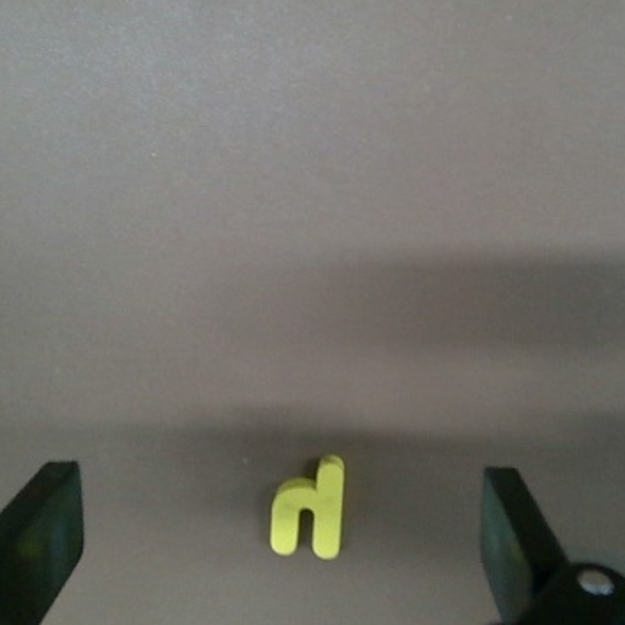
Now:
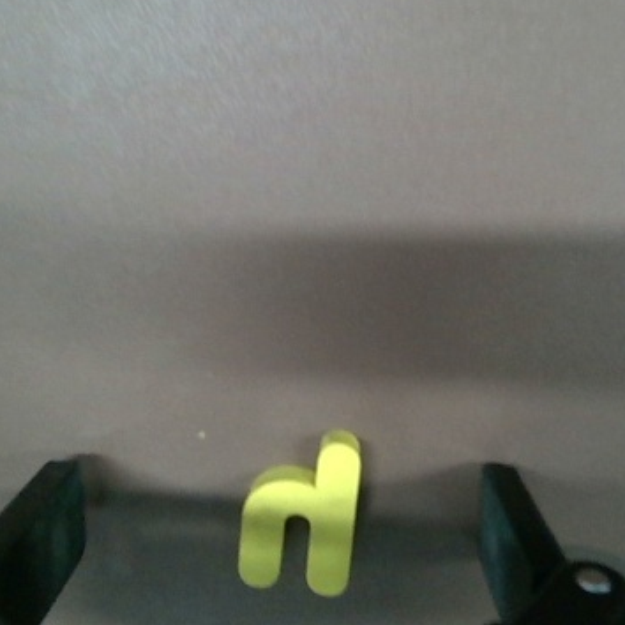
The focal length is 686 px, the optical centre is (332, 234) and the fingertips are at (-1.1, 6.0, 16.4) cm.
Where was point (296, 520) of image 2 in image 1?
[306, 512]
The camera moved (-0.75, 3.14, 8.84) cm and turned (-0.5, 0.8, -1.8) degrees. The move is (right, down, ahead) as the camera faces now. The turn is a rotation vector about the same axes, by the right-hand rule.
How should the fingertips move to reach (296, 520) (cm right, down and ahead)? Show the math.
Match in image 1: (306, 512)
Lens distortion: small
With the camera's turn undone = (306, 512) rotated by (0.5, -0.8, 1.8) degrees = (288, 504)
Shift in y = 504 − 520 = -16 px
Pixels from centre = 504 − 234 = 270 px
Depth = (focal length × move down − pixels from centre × move ahead) / shift = (686 × 3.14 − 270 × 8.84) / (-16) = (2154.04 − 2386.8) / (-16) = -232.76 / (-16) = 14.5 cm
Right of the camera = (x − centre x) × depth / focal length = (296 − 332) × 14.5 / 686 = -0.8 cm
Down from the camera = (y − centre y) × depth / focal length = (520 − 234) × 14.5 / 686 = 6.0 cm
From the fingertips = (right, down, depth) − fingertips = (-0.8, 6.0, 14.5) − (-1.1, 6.0, 16.4) = (0.3, 0.0, -1.9) cm
Between the fingers? yes
